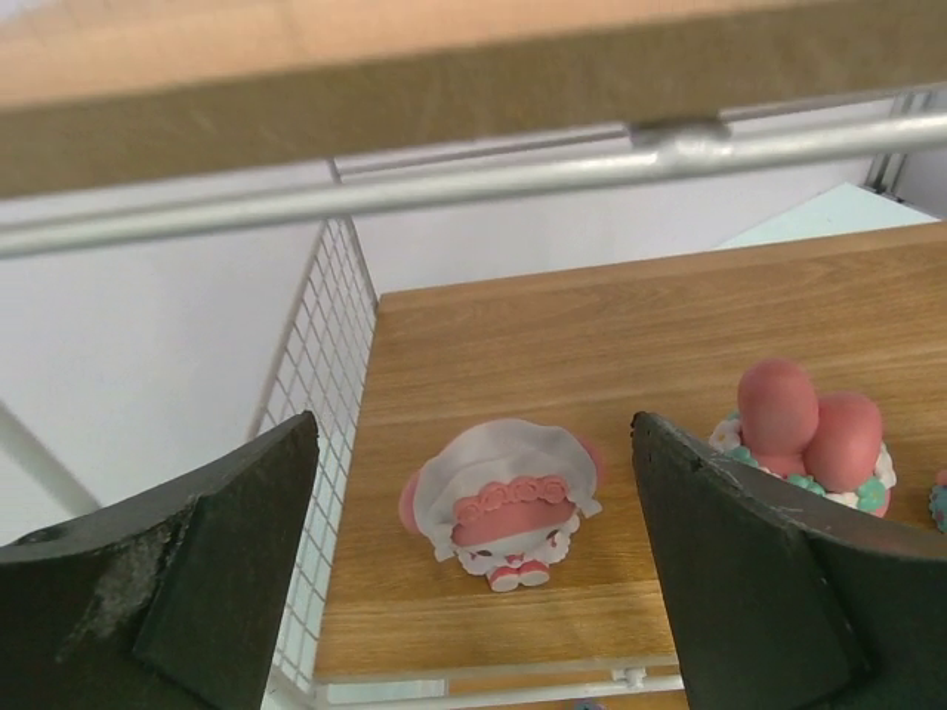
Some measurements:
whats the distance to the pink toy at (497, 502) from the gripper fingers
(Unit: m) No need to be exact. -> Estimated at 0.02m.
